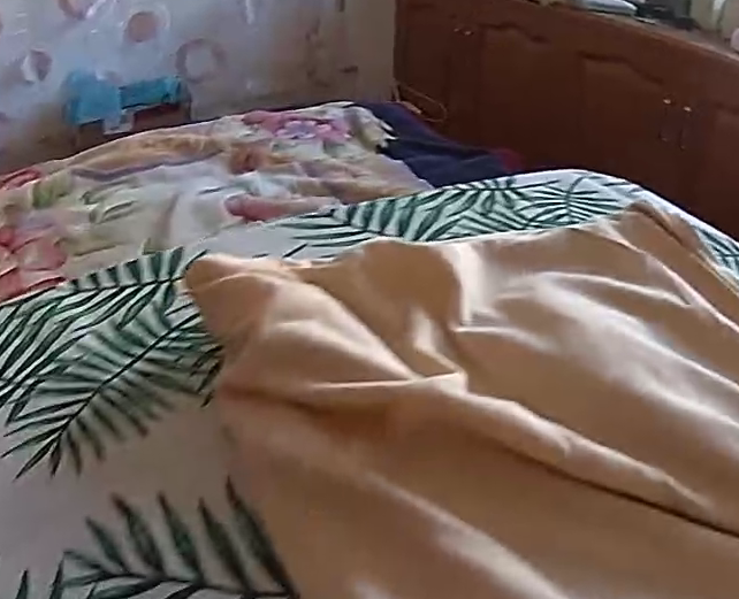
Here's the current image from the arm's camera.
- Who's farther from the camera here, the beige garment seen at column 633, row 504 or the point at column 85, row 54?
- The point at column 85, row 54 is deeper.
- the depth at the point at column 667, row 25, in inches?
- Somewhere near 56.2 in.
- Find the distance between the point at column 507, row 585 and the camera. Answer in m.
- The depth is 0.157 m.
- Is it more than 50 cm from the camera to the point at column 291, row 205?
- yes
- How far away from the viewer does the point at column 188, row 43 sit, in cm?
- 181.4 cm, roughly.
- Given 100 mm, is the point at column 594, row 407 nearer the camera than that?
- no
